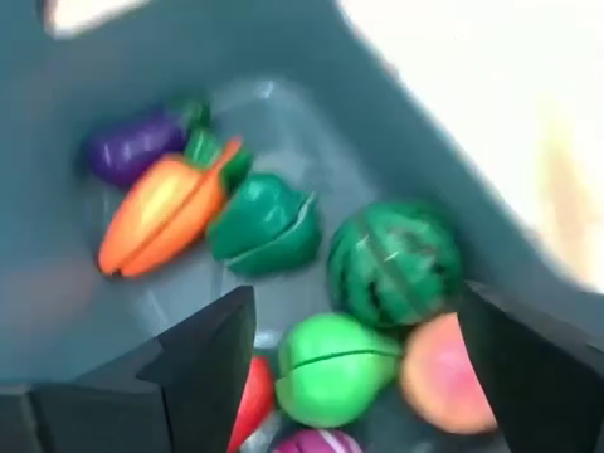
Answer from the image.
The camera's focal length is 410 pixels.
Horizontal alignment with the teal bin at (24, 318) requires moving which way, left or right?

left

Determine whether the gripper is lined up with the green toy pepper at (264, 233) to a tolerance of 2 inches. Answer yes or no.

yes

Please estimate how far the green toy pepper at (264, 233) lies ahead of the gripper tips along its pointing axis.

8.8 centimeters

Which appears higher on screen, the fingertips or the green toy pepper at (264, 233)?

the green toy pepper at (264, 233)

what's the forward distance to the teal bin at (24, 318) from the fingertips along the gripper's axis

2.8 centimeters

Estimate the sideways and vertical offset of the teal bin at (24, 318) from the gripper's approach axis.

left: 11.5 centimeters, down: 2.4 centimeters

